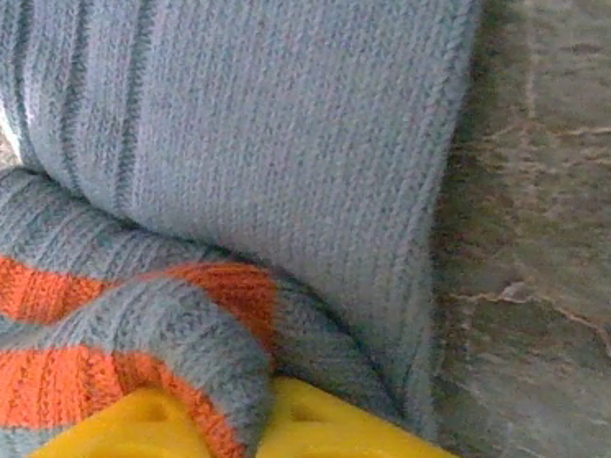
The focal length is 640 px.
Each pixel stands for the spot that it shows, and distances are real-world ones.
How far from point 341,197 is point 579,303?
1.32 inches

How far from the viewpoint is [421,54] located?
7.7 cm

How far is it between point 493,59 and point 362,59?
16 millimetres

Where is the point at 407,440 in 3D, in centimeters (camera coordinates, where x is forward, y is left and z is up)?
(7.6, -1.1, -2.4)

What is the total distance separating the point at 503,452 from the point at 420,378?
19 mm

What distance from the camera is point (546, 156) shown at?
0.264ft

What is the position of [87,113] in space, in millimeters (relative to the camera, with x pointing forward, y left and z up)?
(97, 34, 18)

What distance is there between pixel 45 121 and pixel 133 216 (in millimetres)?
21

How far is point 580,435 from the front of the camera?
0.097m

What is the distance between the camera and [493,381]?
0.100 metres

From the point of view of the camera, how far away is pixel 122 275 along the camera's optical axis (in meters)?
0.098

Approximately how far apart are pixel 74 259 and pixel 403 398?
0.182ft

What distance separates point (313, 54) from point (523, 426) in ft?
0.207

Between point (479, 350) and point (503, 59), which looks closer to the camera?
point (503, 59)

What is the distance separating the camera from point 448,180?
3.46 inches

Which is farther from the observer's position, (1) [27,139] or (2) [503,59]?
(1) [27,139]

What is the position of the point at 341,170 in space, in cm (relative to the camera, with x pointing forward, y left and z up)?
(8.6, -0.5, 0.8)

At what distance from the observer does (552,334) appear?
9.1 centimetres

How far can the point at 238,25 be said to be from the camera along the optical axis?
0.083m

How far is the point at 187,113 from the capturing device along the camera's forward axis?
91 mm
